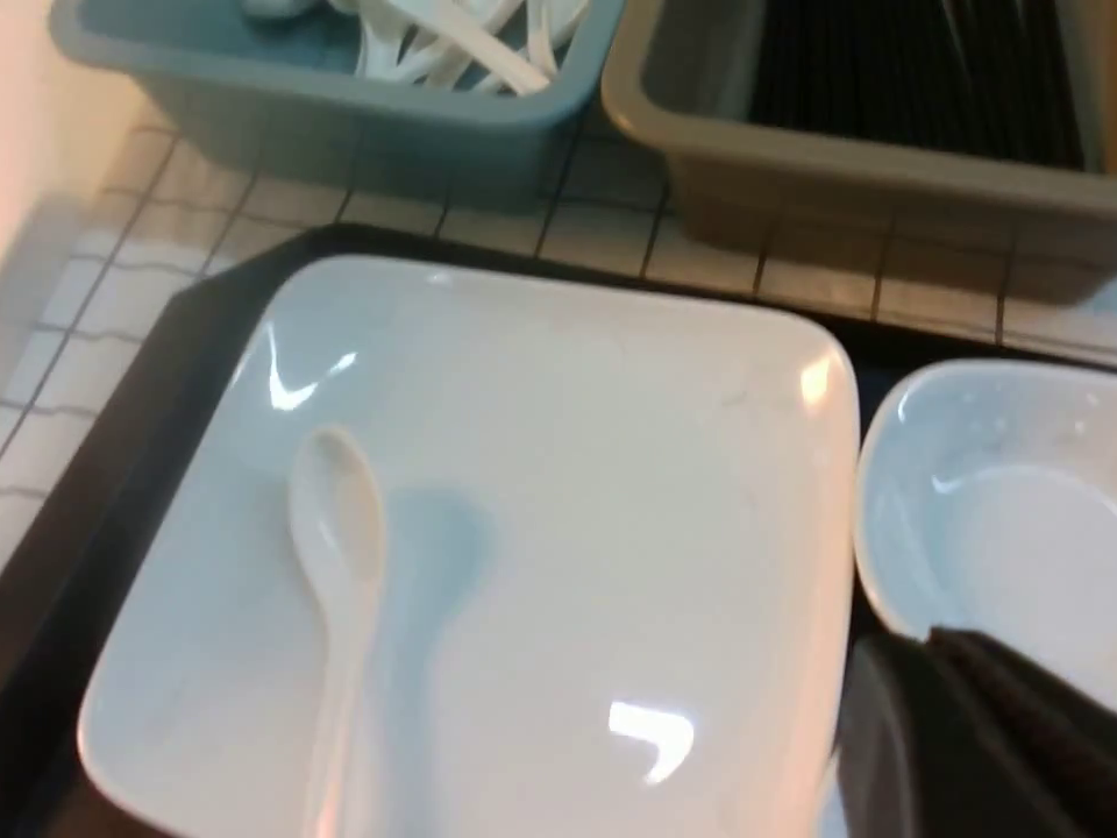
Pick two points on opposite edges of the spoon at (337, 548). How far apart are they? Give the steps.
Physical size ≈ 13.1 cm
Endpoints: (333, 426), (346, 772)
Size in the image = √((346 − 333)² + (772 − 426)²) = 346 px
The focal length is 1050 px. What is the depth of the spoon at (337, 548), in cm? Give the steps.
Depth = focal length × physical size / size in the image = 1050 × 13.1 / 346 = 39.8 cm
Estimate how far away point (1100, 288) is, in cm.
41.2
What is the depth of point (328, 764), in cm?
34.6
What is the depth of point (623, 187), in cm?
47.5
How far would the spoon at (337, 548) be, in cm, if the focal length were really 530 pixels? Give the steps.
Depth = focal length × physical size / size in the image = 530 × 13.1 / 346 = 20.1 cm
